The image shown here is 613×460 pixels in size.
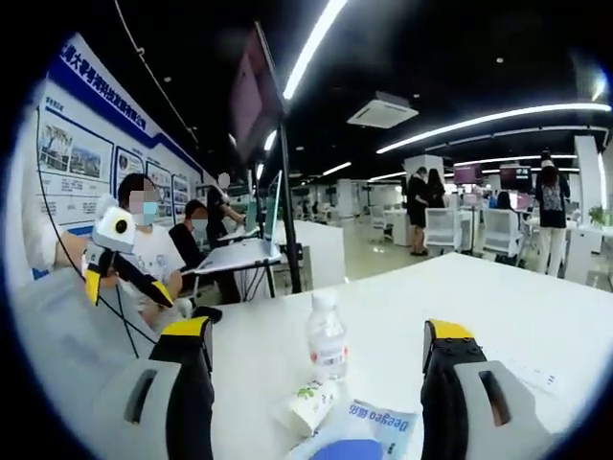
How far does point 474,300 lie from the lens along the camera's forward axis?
1.423 feet

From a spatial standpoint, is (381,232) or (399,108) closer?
(399,108)

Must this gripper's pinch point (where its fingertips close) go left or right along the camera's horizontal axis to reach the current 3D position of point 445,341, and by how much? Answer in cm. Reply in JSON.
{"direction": "right", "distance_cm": 5.0}

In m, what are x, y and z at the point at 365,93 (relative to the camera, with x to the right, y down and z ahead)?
(0.749, -2.153, 2.500)

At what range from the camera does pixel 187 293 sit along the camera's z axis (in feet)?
4.742

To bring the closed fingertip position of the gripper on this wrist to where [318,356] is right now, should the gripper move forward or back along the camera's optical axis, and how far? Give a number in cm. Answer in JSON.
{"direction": "forward", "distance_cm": 12.4}

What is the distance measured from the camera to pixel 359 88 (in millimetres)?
2382

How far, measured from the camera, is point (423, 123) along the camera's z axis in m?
3.331

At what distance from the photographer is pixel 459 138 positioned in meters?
3.839

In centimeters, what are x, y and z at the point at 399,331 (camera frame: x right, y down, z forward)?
(19.0, 22.2, 39.7)

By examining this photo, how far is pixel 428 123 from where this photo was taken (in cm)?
329.2

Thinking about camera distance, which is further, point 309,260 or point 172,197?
point 172,197

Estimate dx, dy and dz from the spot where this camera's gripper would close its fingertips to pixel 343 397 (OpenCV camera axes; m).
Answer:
(0.031, 0.202, 0.113)

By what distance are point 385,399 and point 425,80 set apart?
3332 millimetres

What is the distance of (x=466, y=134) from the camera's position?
3.537m

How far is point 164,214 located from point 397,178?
18.685 feet

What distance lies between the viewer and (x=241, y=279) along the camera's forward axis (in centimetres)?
180.8

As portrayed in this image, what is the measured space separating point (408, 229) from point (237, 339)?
405.3cm

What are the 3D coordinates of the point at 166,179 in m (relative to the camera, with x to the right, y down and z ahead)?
(-2.428, -0.873, 2.522)

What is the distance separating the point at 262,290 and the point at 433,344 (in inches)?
74.44

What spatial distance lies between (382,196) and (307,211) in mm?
2063

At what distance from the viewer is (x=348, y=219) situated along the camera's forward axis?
522.0 cm

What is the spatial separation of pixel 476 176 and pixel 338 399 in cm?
352.7

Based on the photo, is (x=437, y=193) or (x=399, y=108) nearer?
(x=399, y=108)

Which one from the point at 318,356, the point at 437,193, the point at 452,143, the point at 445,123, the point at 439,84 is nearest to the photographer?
the point at 318,356

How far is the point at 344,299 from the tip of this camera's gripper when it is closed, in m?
0.496

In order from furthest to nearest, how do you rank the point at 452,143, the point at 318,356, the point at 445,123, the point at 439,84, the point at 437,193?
the point at 452,143 → the point at 445,123 → the point at 437,193 → the point at 439,84 → the point at 318,356
